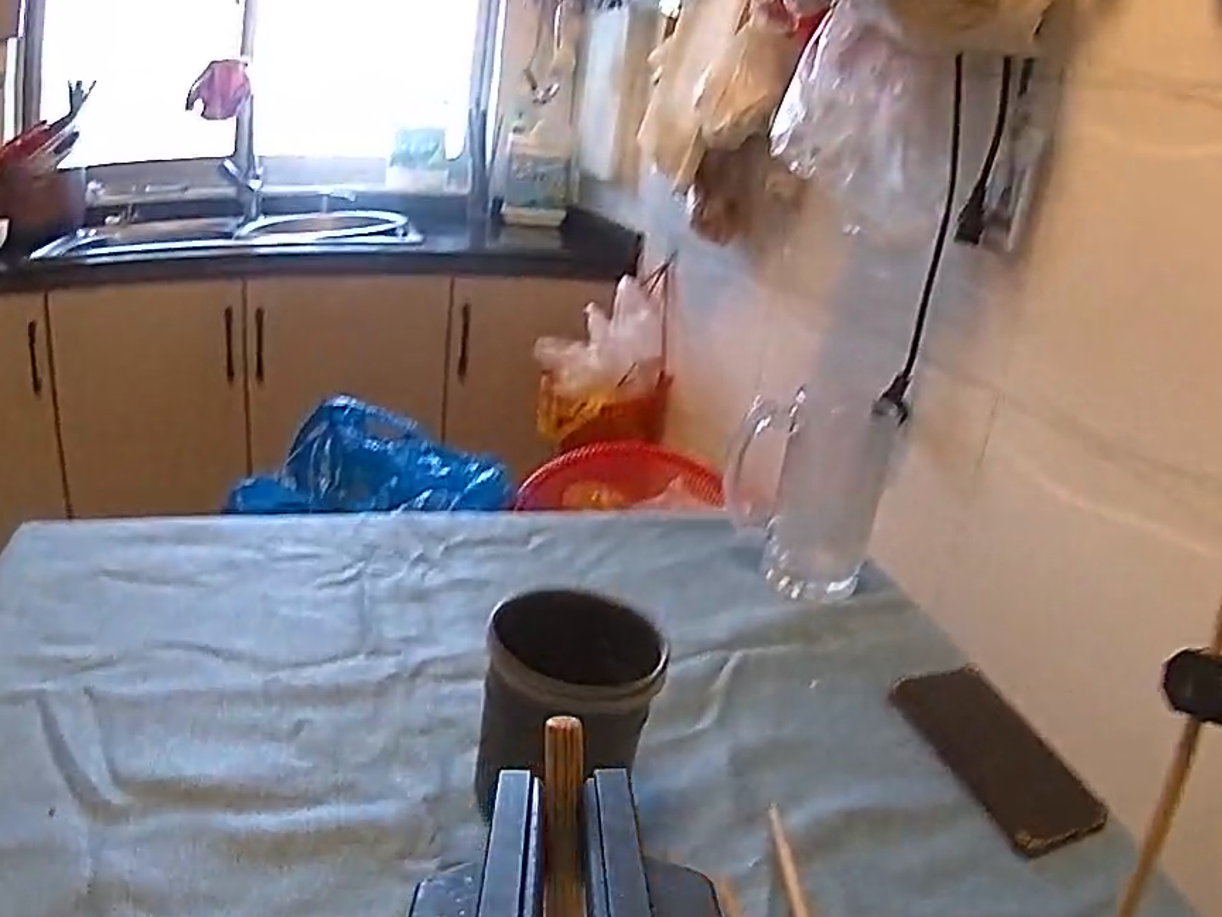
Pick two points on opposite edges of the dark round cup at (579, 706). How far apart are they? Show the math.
Actual size ≈ 7.4 cm
Edges: (483, 698), (648, 713)
Apparent size = √((648 - 483)² + (713 - 698)²) = 166 px
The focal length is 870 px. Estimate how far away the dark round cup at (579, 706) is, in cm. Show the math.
Distance from the camera = focal length · actual size / apparent size = 870 · 7.4 / 166 = 38.8 cm
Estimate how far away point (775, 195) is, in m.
1.047
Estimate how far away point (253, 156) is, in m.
1.764
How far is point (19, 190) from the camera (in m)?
1.425
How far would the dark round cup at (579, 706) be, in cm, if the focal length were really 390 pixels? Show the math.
Distance from the camera = focal length · actual size / apparent size = 390 · 7.4 / 166 = 17.4 cm
